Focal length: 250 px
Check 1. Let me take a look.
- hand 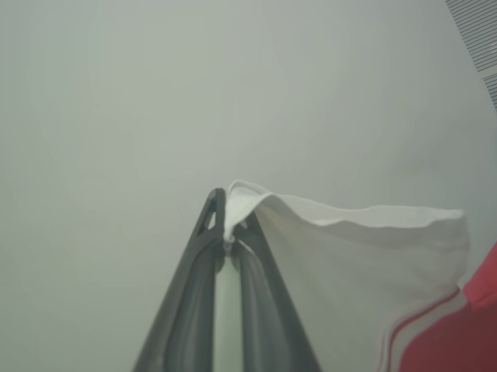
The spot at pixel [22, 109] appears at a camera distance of 43 centimetres.
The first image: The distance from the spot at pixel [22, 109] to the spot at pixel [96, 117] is 13 centimetres.
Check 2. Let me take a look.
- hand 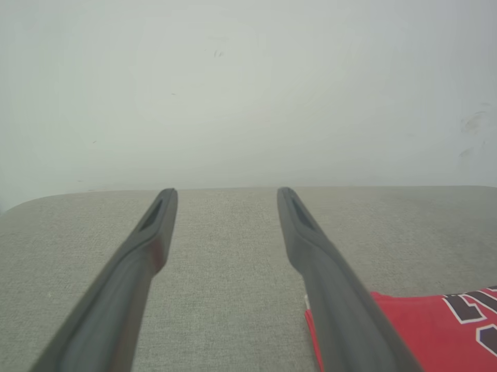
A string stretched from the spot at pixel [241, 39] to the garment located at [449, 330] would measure 61 centimetres.
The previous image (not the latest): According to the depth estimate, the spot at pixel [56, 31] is 46 centimetres from the camera.
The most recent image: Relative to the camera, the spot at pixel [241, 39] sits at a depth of 56 centimetres.
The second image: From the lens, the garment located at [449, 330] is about 23 centimetres away.
